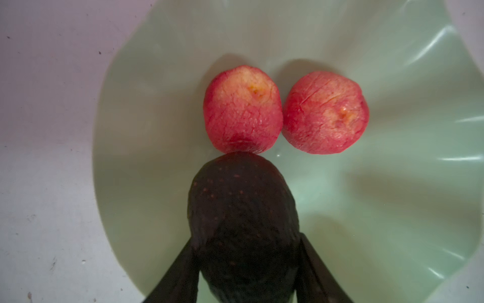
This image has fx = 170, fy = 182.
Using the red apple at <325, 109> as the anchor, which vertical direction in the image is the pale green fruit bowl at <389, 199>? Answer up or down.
Down.

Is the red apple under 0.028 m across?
No.

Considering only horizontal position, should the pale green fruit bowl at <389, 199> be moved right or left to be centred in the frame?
Left.

